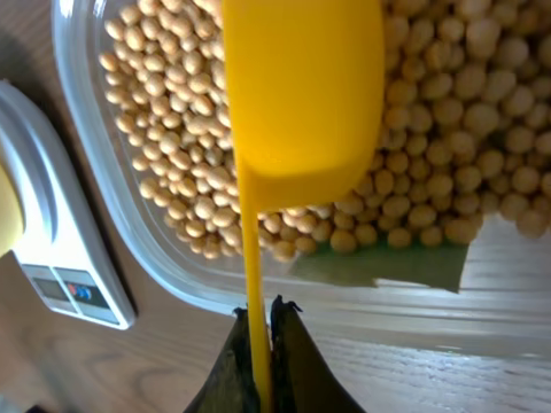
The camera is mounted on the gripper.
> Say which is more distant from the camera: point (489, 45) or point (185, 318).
Point (185, 318).
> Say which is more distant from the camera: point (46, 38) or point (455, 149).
Point (46, 38).
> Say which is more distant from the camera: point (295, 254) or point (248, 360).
Point (295, 254).
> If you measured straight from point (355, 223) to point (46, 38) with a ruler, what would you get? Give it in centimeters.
25.3 centimeters.
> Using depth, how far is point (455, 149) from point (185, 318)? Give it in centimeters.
23.2 centimeters.
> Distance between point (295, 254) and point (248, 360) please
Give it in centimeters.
4.9 centimeters.
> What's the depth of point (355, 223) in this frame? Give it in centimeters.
11.0 centimeters.
